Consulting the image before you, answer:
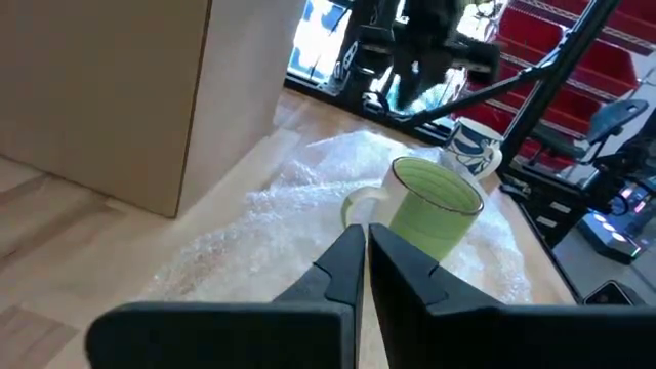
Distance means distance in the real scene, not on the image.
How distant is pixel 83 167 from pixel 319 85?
0.551 meters

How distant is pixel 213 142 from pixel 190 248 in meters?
0.098

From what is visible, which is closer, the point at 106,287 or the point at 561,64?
the point at 106,287

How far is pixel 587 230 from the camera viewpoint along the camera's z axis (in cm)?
242.2

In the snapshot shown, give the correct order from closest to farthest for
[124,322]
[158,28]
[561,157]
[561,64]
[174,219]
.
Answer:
[124,322] < [158,28] < [174,219] < [561,64] < [561,157]

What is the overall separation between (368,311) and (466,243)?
0.206m

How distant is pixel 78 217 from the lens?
26.7 cm

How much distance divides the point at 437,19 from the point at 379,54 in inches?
3.63

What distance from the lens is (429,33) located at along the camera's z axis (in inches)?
15.76

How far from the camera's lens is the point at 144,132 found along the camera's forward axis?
259 mm

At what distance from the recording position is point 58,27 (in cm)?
22.7

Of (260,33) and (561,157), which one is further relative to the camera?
(561,157)

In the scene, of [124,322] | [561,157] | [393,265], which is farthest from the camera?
[561,157]

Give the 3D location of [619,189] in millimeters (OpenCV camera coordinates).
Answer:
(630, 2, 716)

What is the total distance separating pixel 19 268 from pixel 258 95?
0.264m

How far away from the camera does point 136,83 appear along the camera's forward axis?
0.239 m

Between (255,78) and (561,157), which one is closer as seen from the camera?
(255,78)

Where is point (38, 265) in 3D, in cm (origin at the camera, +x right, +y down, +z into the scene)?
(-20.0, 5.3, 22.4)

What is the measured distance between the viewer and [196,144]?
273mm

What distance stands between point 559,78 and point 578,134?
2.142m

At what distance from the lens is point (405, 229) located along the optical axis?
28.1cm

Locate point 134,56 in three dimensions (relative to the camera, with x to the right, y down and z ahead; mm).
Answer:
(-137, -92, 230)

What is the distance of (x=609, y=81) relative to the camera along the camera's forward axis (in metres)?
2.297
